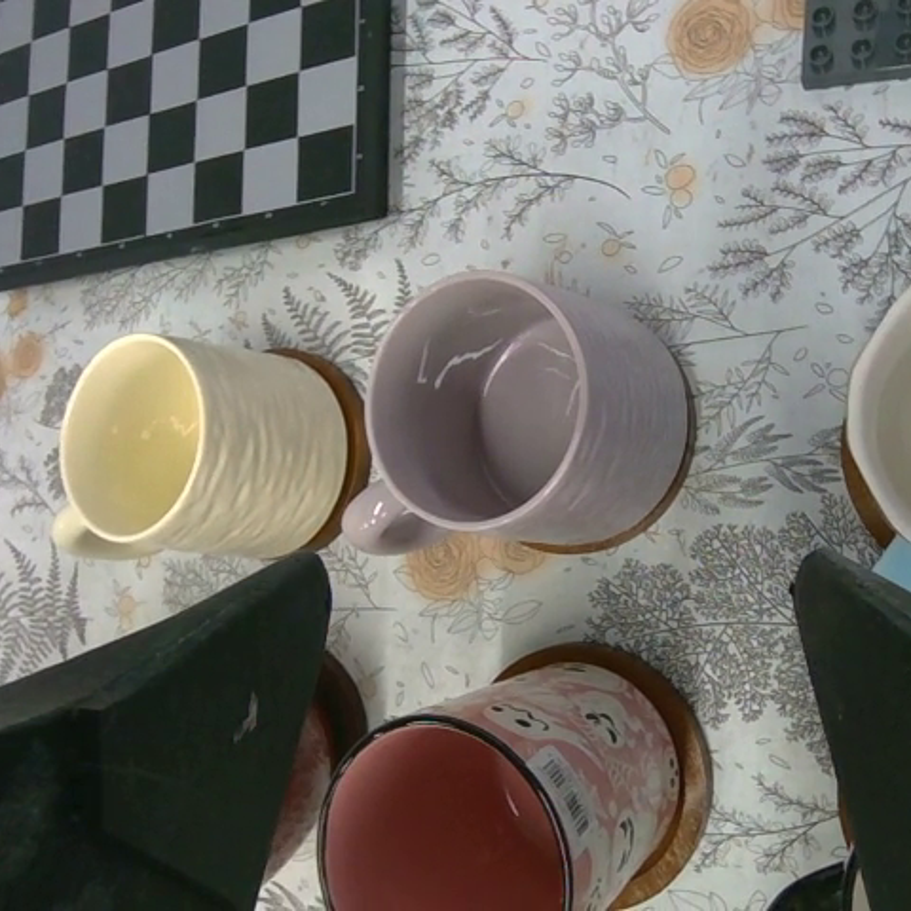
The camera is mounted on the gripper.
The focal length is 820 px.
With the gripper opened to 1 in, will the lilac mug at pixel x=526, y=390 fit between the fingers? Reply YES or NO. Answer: NO
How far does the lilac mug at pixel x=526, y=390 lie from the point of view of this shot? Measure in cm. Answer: 37.3 cm
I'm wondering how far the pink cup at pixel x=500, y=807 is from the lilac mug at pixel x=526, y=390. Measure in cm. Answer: 17.6 cm
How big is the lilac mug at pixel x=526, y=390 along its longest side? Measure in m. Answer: 0.120 m
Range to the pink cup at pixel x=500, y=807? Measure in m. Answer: 0.290 m
